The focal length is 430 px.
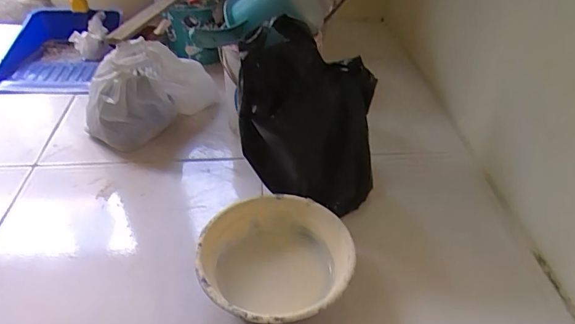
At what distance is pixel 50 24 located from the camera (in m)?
1.121

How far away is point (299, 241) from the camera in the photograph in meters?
0.613

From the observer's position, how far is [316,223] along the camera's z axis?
60.9cm

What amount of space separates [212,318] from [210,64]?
67.4 cm

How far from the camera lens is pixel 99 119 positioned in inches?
30.78

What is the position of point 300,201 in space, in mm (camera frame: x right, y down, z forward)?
(19, 57, 621)

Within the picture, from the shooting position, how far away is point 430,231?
2.170 feet

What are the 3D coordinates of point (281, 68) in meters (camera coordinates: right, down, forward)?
(-0.008, -0.125, 0.577)

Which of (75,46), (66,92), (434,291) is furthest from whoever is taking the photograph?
(75,46)

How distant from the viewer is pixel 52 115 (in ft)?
4.195

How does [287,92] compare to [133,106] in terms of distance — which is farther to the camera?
[133,106]

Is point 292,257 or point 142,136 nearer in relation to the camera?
point 292,257

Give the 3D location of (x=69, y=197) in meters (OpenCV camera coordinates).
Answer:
(-0.366, 0.060, 0.727)

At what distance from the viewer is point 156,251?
0.642 m

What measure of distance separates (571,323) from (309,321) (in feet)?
1.124

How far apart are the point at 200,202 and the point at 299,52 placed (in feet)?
0.955

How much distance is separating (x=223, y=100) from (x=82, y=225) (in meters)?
0.388

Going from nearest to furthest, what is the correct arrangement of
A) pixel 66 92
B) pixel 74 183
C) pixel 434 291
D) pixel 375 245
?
pixel 434 291, pixel 375 245, pixel 74 183, pixel 66 92

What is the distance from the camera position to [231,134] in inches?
33.45

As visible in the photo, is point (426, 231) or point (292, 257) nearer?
point (292, 257)

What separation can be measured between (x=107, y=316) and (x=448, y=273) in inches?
18.46

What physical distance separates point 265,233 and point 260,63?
0.783 feet

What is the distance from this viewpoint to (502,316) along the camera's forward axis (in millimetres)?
547
